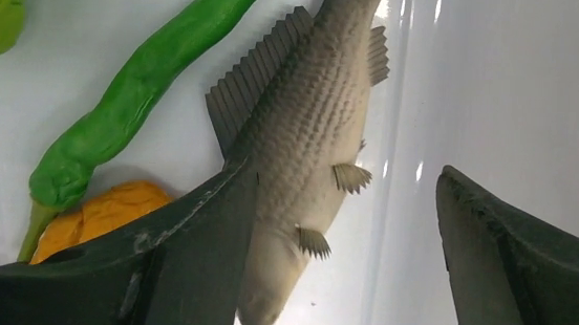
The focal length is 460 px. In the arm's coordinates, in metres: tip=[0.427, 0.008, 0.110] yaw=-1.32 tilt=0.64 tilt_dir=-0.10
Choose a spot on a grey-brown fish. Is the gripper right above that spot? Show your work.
Grey-brown fish: at (288, 100)
Spot straight below the gripper: (314, 123)
Offset right in the picture ≈ -0.010 m
Offset up in the picture ≈ 0.010 m
Picture right, in the arm's axes = (cos(yaw), sin(yaw)) = (cos(-1.32), sin(-1.32)) = (0.248, -0.969)
Picture up, in the arm's axes = (-sin(yaw), cos(yaw)) = (0.969, 0.248)
Move = offset right × picture right + offset up × picture up = -0.010 × (0.248, -0.969) + 0.010 × (0.969, 0.248) = (0.007, 0.012) m
Goal = tip + move = (0.427, 0.008) + (0.007, 0.012) = (0.434, 0.020) m
Distance to move = √(0.007² + 0.012²) = 0.014 m
Lined up (within 0.02 m)? 0.014 < 0.02, so yes
